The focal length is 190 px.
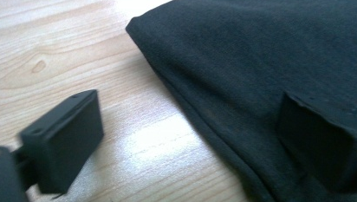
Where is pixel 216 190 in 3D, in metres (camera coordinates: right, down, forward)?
(0.018, 0.043, 0.089)

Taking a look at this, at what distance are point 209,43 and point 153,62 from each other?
0.035m

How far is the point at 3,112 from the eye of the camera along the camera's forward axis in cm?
10.0

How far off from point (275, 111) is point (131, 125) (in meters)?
0.077

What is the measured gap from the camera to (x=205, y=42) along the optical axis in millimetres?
114

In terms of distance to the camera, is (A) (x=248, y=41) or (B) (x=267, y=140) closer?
(B) (x=267, y=140)

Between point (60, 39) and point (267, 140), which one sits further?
point (60, 39)

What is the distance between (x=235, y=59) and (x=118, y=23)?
82 millimetres

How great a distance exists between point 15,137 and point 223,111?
11.0 cm

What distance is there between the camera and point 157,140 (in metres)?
0.099

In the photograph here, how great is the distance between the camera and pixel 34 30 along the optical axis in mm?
123

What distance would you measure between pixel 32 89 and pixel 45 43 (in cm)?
3.3

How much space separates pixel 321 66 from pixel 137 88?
112 mm

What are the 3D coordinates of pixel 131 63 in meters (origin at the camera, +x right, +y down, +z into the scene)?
(-0.029, -0.023, 0.116)

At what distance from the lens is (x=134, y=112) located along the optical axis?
10.4 centimetres

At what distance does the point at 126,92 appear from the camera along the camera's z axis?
0.108 meters

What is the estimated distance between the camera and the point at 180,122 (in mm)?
103

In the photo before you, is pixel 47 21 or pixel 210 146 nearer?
pixel 210 146

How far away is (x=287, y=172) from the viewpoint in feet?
0.278

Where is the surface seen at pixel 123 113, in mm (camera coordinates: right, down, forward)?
(-30, 7, 103)

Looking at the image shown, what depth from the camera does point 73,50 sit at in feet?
0.389
